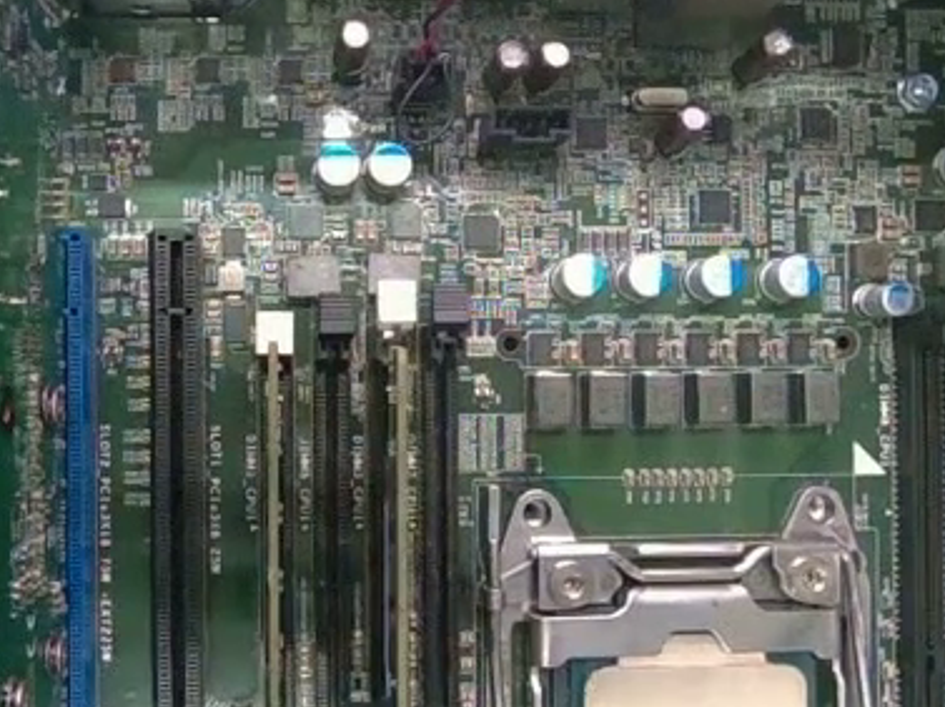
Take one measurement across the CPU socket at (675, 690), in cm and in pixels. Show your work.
Actual size ≈ 7.5 cm
Edges: (482, 692), (873, 689)
Size in pixels = √((873 − 482)² + (692 − 689)²) = 391 px
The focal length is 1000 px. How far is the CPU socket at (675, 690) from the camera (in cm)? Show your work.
Depth = focal length × actual size ÷ size in pixels = 1000 × 7.5 ÷ 391 = 19.2 cm
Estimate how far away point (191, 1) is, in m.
0.184
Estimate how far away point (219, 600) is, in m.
0.187
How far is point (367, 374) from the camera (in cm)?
18.5
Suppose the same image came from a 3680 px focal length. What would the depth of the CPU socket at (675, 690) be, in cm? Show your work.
Depth = focal length × actual size ÷ size in pixels = 3680 × 7.5 ÷ 391 = 70.6 cm
